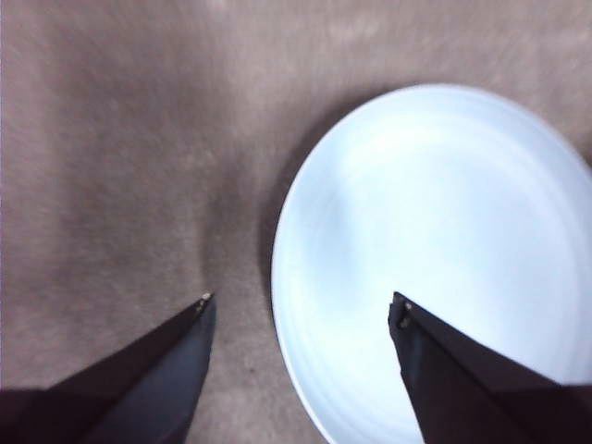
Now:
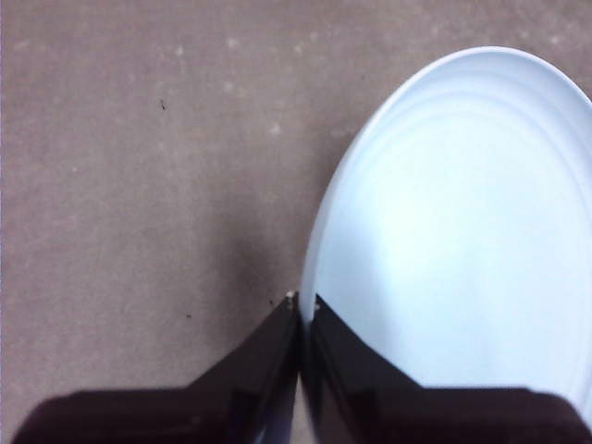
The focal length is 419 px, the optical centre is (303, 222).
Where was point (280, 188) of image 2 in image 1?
[225, 134]
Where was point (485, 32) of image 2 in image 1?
out of view
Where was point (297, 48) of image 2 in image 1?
out of view
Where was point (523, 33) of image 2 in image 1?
out of view
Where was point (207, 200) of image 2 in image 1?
[61, 144]
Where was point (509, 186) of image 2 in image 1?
out of view
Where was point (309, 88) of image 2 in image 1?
out of view
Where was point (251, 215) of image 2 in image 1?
[159, 190]
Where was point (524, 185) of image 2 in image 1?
out of view
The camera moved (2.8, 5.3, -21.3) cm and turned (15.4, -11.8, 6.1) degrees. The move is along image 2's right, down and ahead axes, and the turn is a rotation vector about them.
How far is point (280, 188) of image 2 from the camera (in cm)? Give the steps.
Same point in image 1: (225, 134)
Lens distortion: small
With the camera's turn undone = (225, 134) rotated by (-15.4, 11.8, -6.1) degrees = (310, 253)
Parallax in y = 253 - 188 = 65 px
Pixels from centre = 253 - 222 = 31 px
Depth = (focal length * move down - pixels from centre * move ahead) / parallax = (419 * 5.3 - 31 * (-21.3)) / 65 = (2220.7 - (-660.3)) / 65 = 2881 / 65 = 44.3 cm
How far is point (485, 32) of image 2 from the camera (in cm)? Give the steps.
Same point in image 1: out of view, so can't triangulate
Estimated depth ~ 55.6 cm
